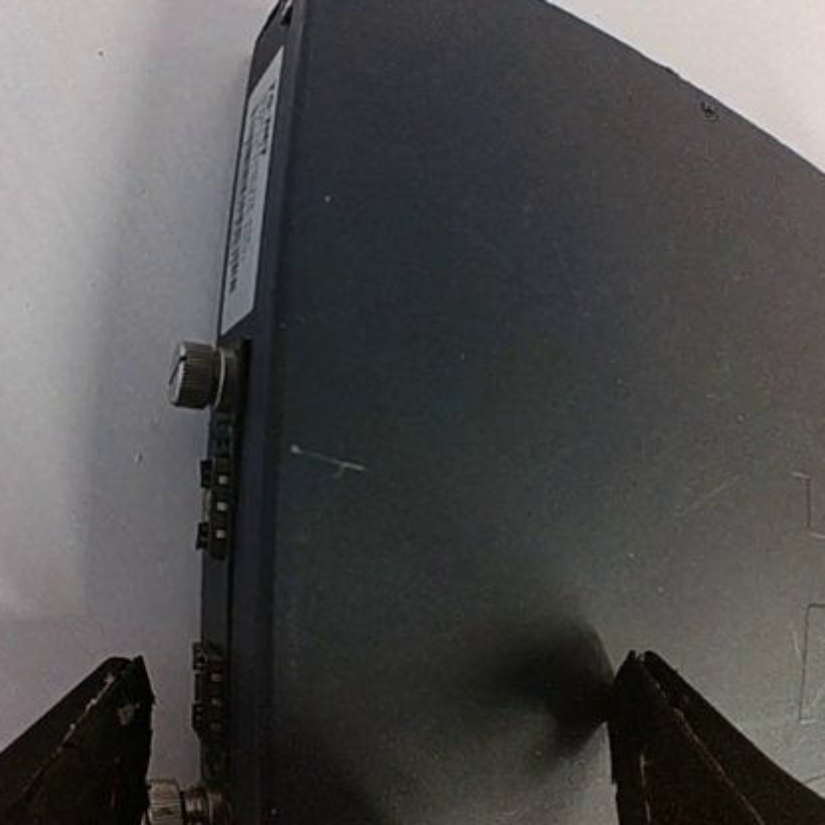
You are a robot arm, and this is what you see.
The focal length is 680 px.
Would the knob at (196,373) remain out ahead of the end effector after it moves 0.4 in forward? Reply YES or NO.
YES
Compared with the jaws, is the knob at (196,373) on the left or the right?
The knob at (196,373)? left.
